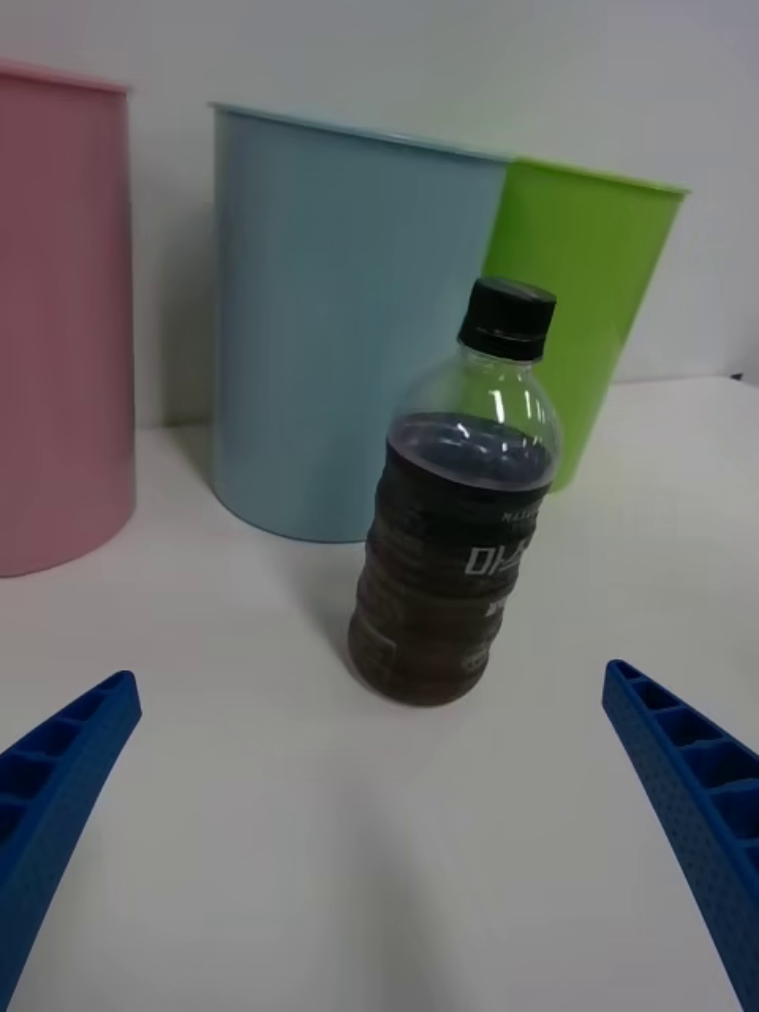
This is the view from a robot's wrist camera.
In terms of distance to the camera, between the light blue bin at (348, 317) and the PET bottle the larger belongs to the light blue bin.
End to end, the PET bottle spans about 183 millimetres.
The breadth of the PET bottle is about 64 millimetres.
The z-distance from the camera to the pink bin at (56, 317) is 268 millimetres.
